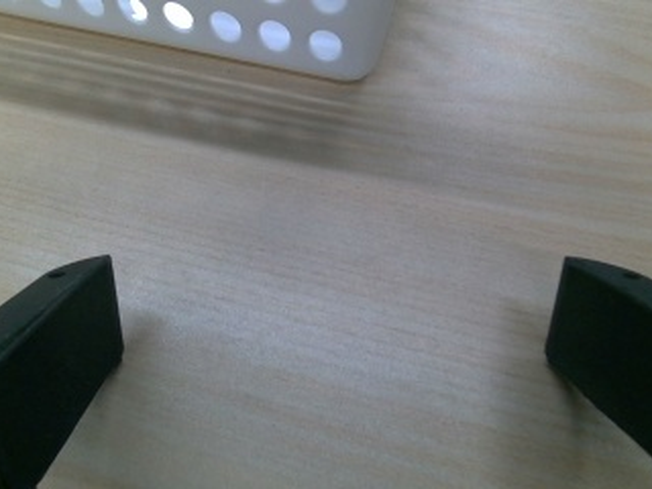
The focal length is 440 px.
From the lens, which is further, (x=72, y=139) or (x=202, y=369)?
(x=72, y=139)

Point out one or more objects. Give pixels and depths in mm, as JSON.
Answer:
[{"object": "basket wall", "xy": [269, 35], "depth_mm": 118}]

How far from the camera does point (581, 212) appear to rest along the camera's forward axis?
120 mm

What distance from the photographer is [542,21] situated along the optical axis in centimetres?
15.4

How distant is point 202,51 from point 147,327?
0.083 meters

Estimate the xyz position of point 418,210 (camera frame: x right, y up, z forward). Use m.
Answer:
(0.024, 0.009, 0.117)

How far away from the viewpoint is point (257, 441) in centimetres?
8.9

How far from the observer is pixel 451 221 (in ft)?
0.380

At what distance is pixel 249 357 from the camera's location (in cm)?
9.6

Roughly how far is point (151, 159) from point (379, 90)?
70 mm

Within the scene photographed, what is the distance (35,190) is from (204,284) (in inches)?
2.15

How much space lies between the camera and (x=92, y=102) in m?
0.127

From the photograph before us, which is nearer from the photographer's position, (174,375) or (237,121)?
(174,375)

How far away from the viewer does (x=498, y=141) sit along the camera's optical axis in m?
0.129

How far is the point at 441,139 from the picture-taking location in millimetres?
128

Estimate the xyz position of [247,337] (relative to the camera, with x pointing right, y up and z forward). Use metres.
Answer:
(-0.018, -0.021, 0.098)

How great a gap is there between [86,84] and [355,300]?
4.12 inches

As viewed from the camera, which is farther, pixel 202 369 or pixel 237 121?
pixel 237 121
